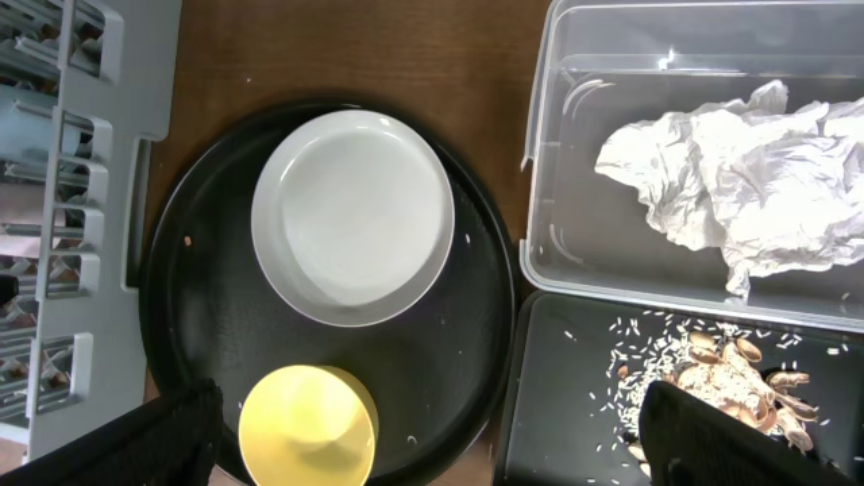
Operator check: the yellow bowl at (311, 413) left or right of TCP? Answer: left
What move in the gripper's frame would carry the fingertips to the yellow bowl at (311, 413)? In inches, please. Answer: 4.2 inches left, 9.2 inches down and 8.7 inches forward
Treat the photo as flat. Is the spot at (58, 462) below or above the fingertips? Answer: below
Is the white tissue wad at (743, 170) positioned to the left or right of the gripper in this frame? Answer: right
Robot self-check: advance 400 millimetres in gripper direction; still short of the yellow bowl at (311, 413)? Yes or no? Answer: no
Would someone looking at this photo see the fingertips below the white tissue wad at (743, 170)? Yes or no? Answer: yes
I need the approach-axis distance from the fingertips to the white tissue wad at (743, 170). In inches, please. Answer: about 8.7 inches
